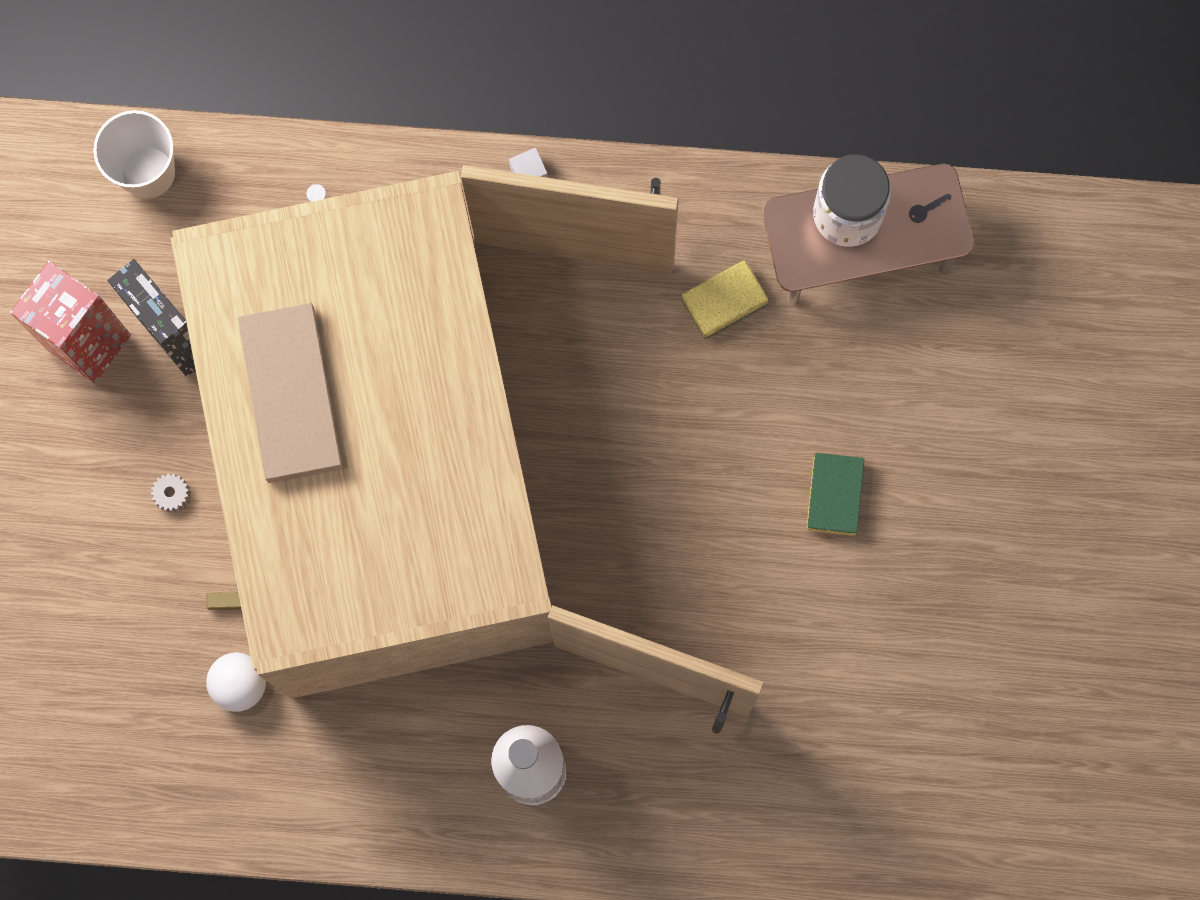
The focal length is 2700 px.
1. Tell me how far into the scene the bottle near (529, 764) sits, measured from the camera. Measure in m.
2.77 meters
2. How far would I have to move to get from the ball near (234, 682) to the box near (290, 393) in a straight line? Measure in m.
0.38 meters
3. Estimate, in the real 3D scene, the distance from the bottle near (529, 764) to the point at (226, 253). Measure in m.
0.64 meters
4. Report the depth value at the box near (290, 393). Measure in m.
2.83 meters
